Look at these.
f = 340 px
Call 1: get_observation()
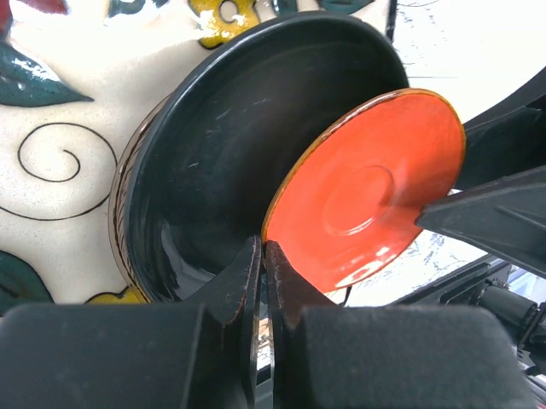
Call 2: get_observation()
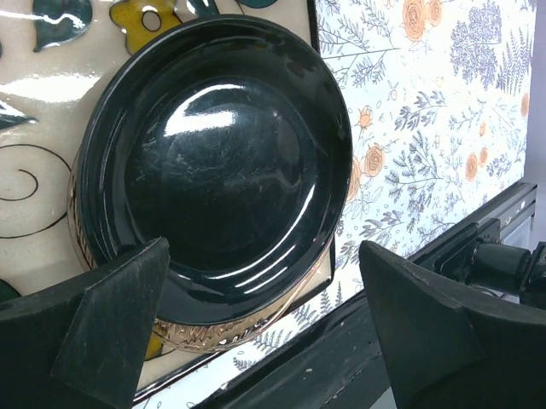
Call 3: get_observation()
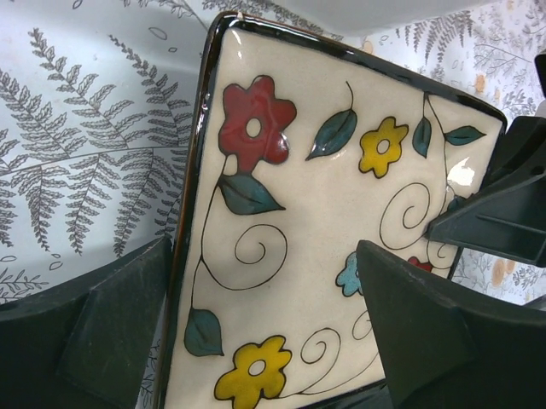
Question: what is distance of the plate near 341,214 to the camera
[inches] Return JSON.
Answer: {"answer_in": 7.1}

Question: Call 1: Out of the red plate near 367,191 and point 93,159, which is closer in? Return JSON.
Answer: {"answer": "point 93,159"}

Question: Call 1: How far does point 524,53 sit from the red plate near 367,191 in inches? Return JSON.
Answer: {"answer_in": 12.3}

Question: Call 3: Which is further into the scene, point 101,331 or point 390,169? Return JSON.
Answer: {"answer": "point 390,169"}

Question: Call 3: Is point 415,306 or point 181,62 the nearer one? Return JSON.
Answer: {"answer": "point 415,306"}

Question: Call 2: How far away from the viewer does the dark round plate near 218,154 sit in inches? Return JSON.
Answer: {"answer_in": 6.6}

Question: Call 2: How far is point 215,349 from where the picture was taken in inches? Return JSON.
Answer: {"answer_in": 7.3}

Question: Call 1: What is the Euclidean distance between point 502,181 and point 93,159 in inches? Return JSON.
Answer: {"answer_in": 7.0}

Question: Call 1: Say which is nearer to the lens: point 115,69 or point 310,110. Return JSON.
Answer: {"answer": "point 115,69"}

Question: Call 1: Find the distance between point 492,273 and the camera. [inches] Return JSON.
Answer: {"answer_in": 18.3}

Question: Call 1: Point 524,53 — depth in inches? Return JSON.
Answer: {"answer_in": 13.3}

